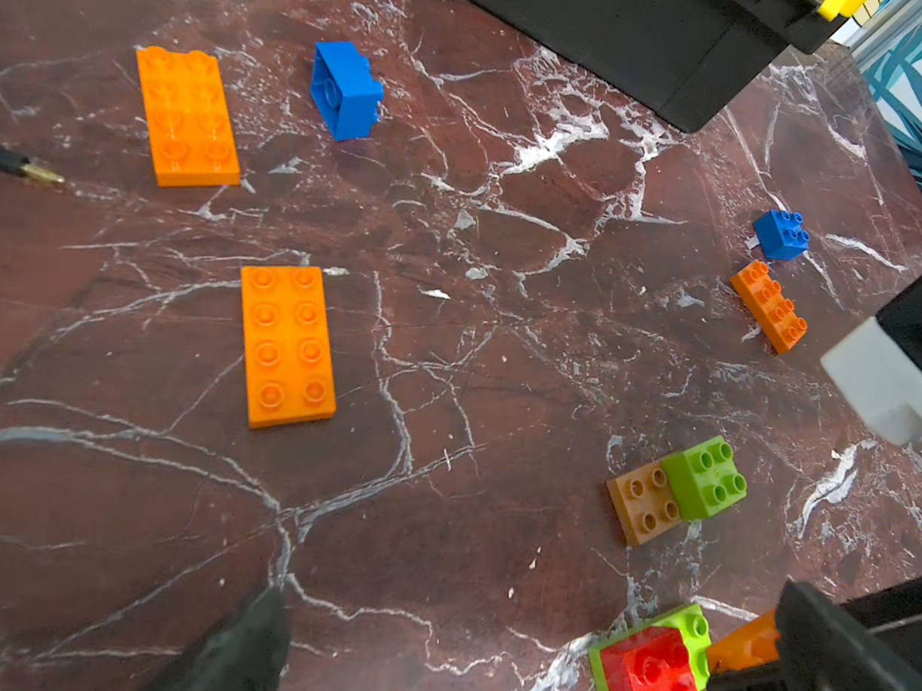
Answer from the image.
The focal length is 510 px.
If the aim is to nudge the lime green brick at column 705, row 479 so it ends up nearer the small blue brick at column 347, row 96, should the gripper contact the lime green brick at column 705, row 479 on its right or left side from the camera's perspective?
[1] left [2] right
[2] right
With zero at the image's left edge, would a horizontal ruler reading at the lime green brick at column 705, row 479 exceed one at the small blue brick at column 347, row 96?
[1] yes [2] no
[1] yes
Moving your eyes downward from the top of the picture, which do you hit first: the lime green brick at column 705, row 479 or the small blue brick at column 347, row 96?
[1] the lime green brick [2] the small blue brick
[2] the small blue brick
